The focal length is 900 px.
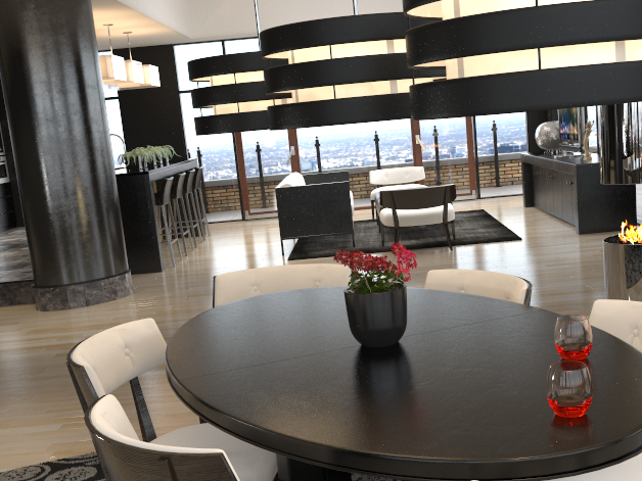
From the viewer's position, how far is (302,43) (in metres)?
2.30

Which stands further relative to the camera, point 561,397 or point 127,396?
point 127,396

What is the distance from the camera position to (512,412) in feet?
6.37

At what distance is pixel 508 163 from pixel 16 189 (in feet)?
24.9

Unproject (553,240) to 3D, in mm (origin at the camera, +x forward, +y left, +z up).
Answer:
(9223, -2402, 1)

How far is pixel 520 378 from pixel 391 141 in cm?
1380

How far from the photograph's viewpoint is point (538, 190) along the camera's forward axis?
11.8 m

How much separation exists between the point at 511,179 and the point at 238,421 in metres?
12.4

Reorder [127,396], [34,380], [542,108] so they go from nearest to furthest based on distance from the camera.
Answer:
[542,108], [127,396], [34,380]

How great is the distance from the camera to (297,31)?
90.5 inches

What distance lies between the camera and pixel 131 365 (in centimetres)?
309

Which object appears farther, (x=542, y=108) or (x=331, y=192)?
(x=331, y=192)

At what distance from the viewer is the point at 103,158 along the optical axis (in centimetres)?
819

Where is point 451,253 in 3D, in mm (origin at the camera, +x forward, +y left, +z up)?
(9013, -1310, -134)

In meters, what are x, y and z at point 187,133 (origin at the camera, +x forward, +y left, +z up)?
(14.07, 2.03, 1.63)

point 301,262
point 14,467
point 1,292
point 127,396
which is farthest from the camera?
point 301,262

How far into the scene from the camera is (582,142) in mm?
10339

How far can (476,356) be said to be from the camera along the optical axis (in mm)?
2406

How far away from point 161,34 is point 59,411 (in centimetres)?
826

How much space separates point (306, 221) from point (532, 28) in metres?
8.53

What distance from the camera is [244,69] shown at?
10.1ft

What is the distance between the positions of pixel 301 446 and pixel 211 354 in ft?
2.85

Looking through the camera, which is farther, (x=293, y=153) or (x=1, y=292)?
(x=293, y=153)
